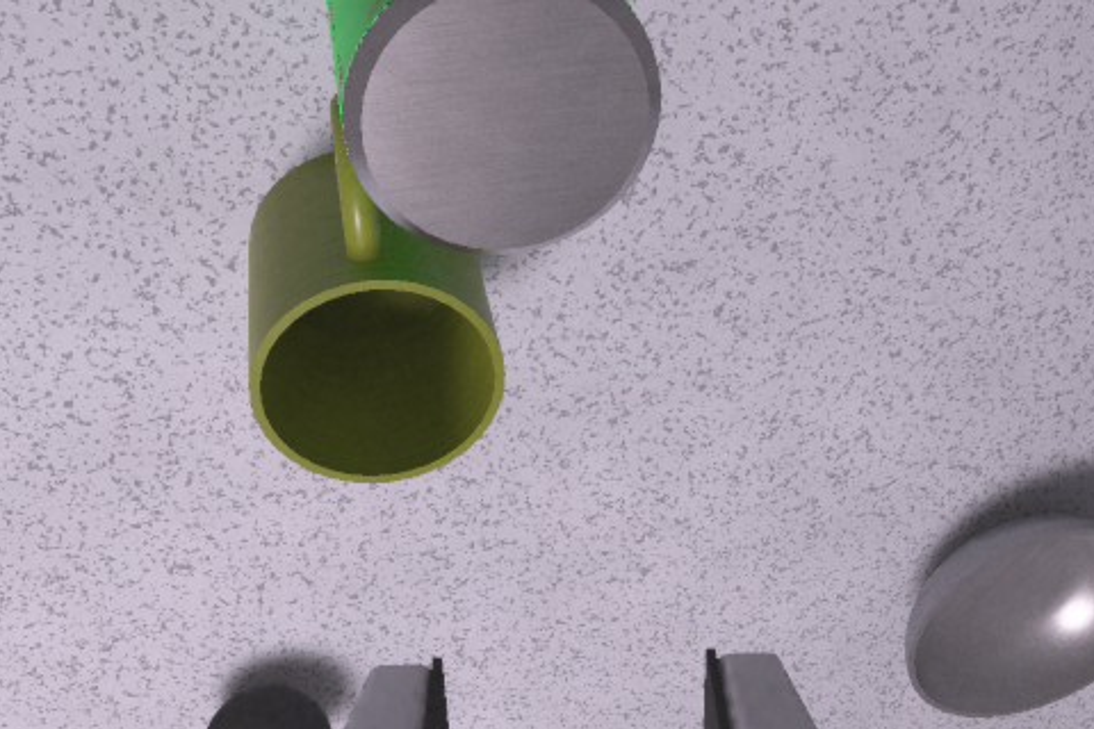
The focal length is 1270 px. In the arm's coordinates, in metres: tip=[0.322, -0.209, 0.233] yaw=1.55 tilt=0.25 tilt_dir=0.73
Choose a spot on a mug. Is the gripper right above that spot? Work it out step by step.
Mug: at (368, 349)
Spot straight below the gripper: (419, 71)
Offset right in the picture ≈ -0.021 m
Offset up in the picture ≈ -0.142 m
Picture right, in the arm's axes = (cos(yaw), sin(yaw)) = (cos(1.55), sin(1.55)) = (0.021, 1.000)
Picture up, in the arm's axes = (-sin(yaw), cos(yaw)) = (-1.000, 0.021)
Move = offset right × picture right + offset up × picture up = -0.021 × (0.021, 1.000) + (-0.142) × (-1.000, 0.021) = (0.142, -0.024) m
Target = tip + move = (0.322, -0.209) + (0.142, -0.024) = (0.464, -0.233) m
Distance to move = √(0.142² + (-0.024)²) = 0.144 m
Lined up (within 0.02 m)? 0.144 ≥ 0.02, so no
